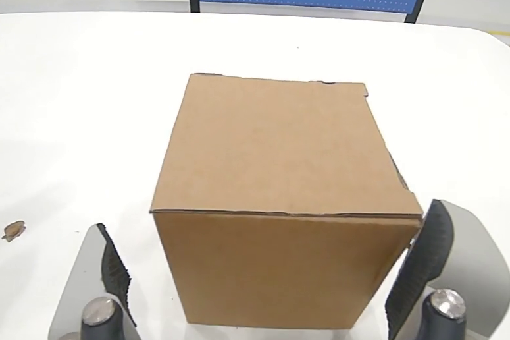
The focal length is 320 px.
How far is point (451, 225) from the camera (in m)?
0.090
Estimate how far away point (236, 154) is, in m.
0.103
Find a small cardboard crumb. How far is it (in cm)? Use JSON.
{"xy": [15, 228], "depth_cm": 18.3}
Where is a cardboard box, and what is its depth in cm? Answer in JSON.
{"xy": [284, 209], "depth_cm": 9.3}
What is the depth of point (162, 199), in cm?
8.9
